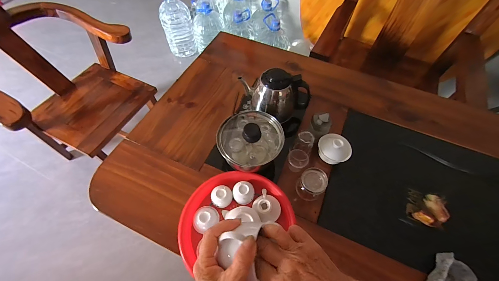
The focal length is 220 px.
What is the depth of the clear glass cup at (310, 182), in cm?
54.8
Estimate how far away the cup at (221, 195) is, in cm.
54.1
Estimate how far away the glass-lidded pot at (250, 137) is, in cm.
56.8
